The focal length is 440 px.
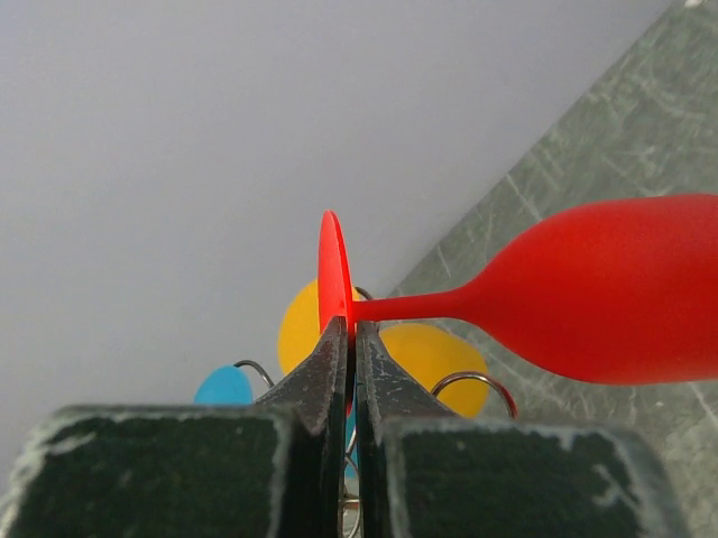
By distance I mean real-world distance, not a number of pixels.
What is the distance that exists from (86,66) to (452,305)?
0.39 m

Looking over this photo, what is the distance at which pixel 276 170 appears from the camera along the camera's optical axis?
0.51 meters

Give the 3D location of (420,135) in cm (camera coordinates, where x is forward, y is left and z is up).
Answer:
(56.2, -8.0, 17.5)

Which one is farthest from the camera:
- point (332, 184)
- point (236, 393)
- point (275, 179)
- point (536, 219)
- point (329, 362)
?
point (536, 219)

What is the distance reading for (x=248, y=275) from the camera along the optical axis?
57.5 centimetres

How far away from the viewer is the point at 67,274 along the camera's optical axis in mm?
467

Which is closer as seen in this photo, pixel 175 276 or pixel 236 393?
pixel 236 393

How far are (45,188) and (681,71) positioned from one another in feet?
2.49

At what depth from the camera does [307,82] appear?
1.510 feet

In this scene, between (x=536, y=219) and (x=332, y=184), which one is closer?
(x=332, y=184)

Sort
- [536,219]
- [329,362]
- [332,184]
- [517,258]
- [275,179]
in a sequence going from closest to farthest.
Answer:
1. [329,362]
2. [517,258]
3. [275,179]
4. [332,184]
5. [536,219]

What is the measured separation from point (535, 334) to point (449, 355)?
19.0 cm

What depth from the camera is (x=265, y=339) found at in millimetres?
652

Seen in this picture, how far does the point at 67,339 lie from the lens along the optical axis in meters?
0.51

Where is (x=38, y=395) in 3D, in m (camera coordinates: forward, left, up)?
(0.534, 0.392, -0.152)

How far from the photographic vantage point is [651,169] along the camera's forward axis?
0.54 meters

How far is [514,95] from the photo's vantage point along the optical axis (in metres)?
0.59

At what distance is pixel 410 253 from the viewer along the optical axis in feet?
2.25

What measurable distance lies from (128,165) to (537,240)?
41.0 cm

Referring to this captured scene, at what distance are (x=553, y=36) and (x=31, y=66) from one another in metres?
0.57

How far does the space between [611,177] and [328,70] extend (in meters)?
0.39

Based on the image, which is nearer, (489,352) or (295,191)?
(295,191)

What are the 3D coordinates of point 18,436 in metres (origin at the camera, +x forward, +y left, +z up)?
(0.555, 0.433, -0.210)
